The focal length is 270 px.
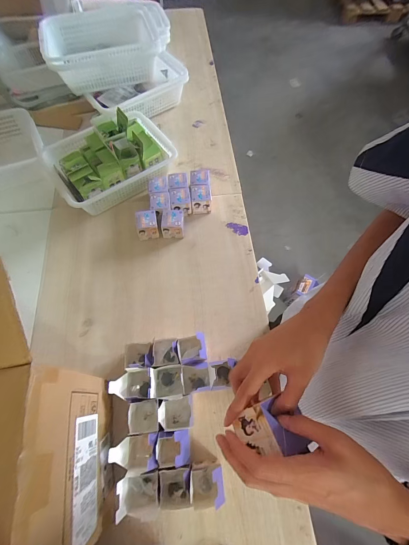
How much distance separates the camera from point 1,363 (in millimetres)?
345

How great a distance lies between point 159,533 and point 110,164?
0.869m

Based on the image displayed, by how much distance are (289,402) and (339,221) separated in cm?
172.4

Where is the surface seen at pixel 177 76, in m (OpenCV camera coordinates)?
(-0.096, -0.700, 0.974)

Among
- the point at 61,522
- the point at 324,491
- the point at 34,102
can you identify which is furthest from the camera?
the point at 34,102

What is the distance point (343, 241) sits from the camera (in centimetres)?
173.3

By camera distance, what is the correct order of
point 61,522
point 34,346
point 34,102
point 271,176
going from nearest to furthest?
point 61,522
point 34,346
point 34,102
point 271,176

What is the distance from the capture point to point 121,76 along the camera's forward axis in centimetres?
90.4

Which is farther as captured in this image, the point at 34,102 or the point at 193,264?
the point at 34,102

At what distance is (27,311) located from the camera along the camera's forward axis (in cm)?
75.6

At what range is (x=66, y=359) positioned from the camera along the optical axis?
0.665m

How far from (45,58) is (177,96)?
0.429 meters

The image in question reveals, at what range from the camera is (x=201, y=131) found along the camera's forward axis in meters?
1.025

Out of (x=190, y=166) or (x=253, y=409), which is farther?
(x=190, y=166)

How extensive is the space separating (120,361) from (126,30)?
1.129 metres

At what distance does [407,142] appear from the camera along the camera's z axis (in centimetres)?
29.0

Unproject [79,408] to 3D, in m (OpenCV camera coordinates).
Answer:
(-0.203, 0.222, 0.443)

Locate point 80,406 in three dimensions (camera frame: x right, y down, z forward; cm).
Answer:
(-20.3, 22.0, 44.7)

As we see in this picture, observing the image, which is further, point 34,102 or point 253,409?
point 34,102

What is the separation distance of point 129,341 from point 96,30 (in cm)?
108.1

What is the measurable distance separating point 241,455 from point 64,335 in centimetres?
57.4

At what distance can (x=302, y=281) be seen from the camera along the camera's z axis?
4.565 feet

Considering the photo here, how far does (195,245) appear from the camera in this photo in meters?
0.799
